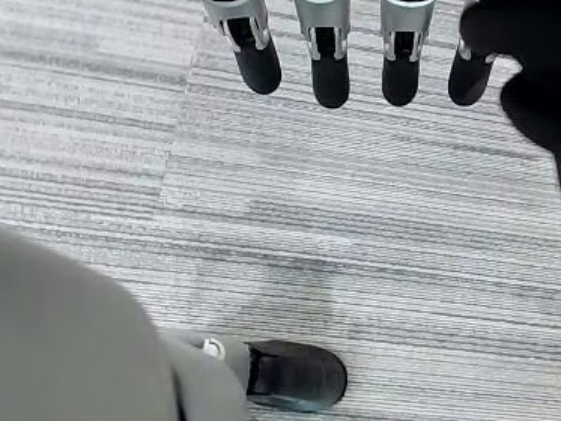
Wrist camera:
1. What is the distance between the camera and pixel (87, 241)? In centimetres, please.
55.4 centimetres
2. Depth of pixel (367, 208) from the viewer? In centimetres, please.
55.1 centimetres
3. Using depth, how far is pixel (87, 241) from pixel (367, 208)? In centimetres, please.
31.0 centimetres
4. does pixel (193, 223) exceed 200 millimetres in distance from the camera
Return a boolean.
True
